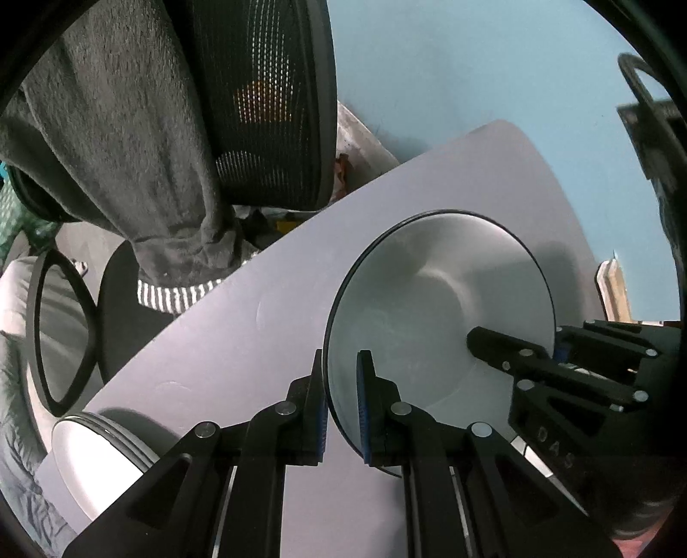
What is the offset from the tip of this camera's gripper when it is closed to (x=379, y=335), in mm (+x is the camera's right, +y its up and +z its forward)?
(20, 9, 13)

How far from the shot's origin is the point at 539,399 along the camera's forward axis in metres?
0.065

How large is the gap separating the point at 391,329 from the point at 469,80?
32.7 cm

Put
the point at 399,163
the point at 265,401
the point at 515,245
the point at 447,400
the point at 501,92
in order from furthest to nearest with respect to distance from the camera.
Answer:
the point at 399,163
the point at 501,92
the point at 265,401
the point at 447,400
the point at 515,245

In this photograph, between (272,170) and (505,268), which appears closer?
(505,268)

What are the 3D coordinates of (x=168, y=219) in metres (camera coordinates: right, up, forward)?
(-0.230, 0.092, 0.283)

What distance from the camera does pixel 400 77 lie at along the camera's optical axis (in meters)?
0.310

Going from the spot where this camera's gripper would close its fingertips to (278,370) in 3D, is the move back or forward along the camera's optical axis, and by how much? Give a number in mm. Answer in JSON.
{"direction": "forward", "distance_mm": 44}

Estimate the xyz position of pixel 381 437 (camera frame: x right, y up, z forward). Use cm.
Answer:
(1.2, -4.4, 6.9)

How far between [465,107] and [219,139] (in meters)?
0.310

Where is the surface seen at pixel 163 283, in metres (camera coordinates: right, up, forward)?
(-0.282, 0.009, 0.346)

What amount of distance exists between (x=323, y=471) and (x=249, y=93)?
0.975 ft

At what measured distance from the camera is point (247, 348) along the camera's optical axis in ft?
0.566

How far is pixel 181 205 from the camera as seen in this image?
0.872ft

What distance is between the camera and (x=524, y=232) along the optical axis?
209 millimetres

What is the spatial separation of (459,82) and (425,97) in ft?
0.253

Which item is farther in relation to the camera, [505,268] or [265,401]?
[265,401]

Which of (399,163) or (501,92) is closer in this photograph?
(501,92)

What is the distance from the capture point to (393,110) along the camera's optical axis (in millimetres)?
388

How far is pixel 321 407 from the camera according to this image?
3.28 inches

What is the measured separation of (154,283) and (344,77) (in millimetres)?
524

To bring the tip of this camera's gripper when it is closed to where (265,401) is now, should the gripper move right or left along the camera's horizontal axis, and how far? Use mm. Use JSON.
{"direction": "left", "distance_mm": 55}

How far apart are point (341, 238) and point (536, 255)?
19.5cm

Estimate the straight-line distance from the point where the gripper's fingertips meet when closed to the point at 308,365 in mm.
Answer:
56

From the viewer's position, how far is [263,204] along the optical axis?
32.5cm

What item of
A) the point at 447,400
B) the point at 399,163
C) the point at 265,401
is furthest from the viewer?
the point at 399,163

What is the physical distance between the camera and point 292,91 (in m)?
0.135
